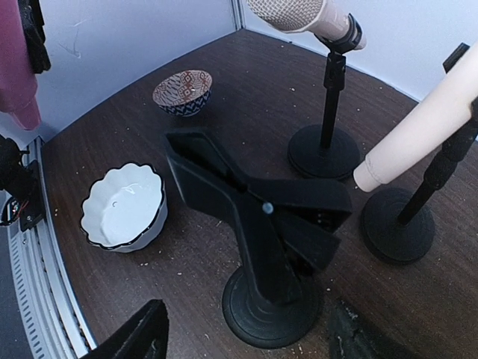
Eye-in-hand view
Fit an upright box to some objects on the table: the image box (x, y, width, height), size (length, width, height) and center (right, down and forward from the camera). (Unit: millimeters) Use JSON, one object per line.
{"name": "white scalloped bowl", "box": [81, 163, 86, 90], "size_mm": [139, 132, 44], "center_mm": [-161, 43, 341]}

